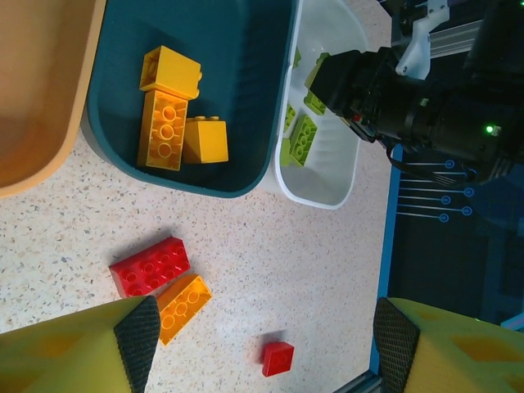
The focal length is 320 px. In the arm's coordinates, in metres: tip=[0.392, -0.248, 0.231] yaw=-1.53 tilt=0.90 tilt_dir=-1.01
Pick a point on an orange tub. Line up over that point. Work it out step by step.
Orange tub: at (47, 36)
Where the gripper would land: (58, 227)
Gap right in the picture ≈ -0.002 m
Gap up in the picture ≈ 0.138 m
Picture right, in the arm's axes = (cos(yaw), sin(yaw)) = (cos(-1.53), sin(-1.53)) = (0.041, -0.999)
Picture up, in the arm's axes = (-sin(yaw), cos(yaw)) = (0.999, 0.041)
Move = gap right · picture right + gap up · picture up = -0.002 · (0.041, -0.999) + 0.138 · (0.999, 0.041) = (0.138, 0.008) m
New position = tip + move = (0.392, -0.248) + (0.138, 0.008) = (0.530, -0.240) m
Length of the move = √(0.138² + 0.008²) = 0.138 m
Lined up to begin with (within 0.02 m)? 0.138 ≥ 0.02, so no
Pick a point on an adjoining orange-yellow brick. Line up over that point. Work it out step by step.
Adjoining orange-yellow brick: at (164, 115)
Where the gripper would land: (58, 227)
Gap right in the picture ≈ 0.079 m
Gap up in the picture ≈ 0.091 m
Picture right, in the arm's axes = (cos(yaw), sin(yaw)) = (cos(-1.53), sin(-1.53)) = (0.041, -0.999)
Picture up, in the arm's axes = (-sin(yaw), cos(yaw)) = (0.999, 0.041)
Move = gap right · picture right + gap up · picture up = 0.079 · (0.041, -0.999) + 0.091 · (0.999, 0.041) = (0.094, -0.075) m
New position = tip + move = (0.392, -0.248) + (0.094, -0.075) = (0.486, -0.323) m
Length of the move = √(0.094² + (-0.075)²) = 0.120 m
Lined up to begin with (within 0.02 m)? 0.120 ≥ 0.02, so no
